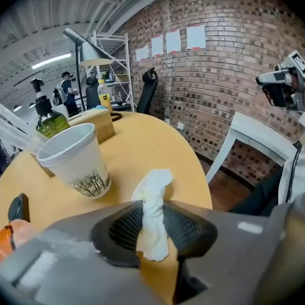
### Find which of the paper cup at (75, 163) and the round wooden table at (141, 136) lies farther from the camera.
round wooden table

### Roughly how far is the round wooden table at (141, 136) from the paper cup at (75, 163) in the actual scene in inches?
8.3

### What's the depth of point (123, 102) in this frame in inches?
49.0

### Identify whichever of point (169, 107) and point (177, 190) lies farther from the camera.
point (169, 107)

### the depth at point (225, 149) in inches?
18.2

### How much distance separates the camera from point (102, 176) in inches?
4.3

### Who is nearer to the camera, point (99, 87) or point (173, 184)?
point (173, 184)

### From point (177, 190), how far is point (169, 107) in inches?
54.1

